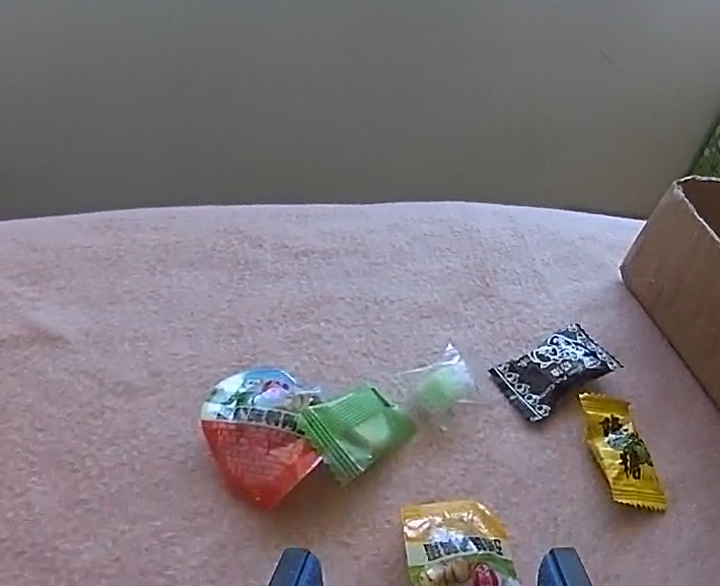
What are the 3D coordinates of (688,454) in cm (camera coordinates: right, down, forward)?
(13.2, 6.2, 22.1)

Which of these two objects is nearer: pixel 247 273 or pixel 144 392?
pixel 144 392

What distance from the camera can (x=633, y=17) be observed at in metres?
0.691

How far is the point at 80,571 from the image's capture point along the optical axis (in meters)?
0.145

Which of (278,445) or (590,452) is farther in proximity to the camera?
(590,452)

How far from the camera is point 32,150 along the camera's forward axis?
0.580 meters

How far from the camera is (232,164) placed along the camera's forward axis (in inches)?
26.85

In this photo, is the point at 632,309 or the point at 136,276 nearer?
the point at 136,276

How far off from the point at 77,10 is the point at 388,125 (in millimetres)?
373

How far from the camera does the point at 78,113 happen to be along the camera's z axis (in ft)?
1.886

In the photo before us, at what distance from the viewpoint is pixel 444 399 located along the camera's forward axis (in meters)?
0.209

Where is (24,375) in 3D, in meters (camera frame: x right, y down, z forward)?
(-0.115, 0.023, 0.189)

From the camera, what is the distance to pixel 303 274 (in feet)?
0.842

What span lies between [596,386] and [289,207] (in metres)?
0.160

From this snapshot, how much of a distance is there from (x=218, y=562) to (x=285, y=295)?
11.4 cm

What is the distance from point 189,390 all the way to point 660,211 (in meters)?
0.222

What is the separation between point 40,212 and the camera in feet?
2.050

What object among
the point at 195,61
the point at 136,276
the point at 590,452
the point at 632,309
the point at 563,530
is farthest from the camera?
the point at 195,61

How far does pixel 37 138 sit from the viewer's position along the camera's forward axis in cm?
57.2

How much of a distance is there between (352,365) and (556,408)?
0.261 ft

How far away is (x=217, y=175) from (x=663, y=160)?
0.655 metres

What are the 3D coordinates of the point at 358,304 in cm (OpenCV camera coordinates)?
(-0.1, 0.4, 24.9)

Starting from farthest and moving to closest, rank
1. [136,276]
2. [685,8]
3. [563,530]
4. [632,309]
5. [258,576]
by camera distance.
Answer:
[685,8]
[632,309]
[136,276]
[563,530]
[258,576]
